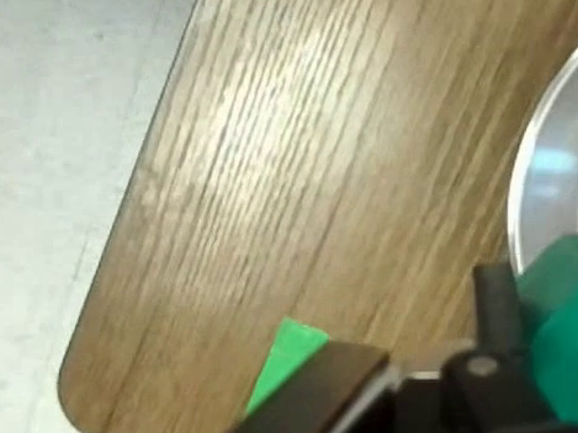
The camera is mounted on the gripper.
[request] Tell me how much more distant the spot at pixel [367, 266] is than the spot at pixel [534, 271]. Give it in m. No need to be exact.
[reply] ~0.10 m
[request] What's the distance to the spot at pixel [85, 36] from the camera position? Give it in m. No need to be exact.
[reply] ~1.08 m
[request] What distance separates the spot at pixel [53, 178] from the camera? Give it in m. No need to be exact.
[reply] ~1.12 m
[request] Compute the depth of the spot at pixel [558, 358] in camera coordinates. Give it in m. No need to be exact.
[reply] ~0.14 m
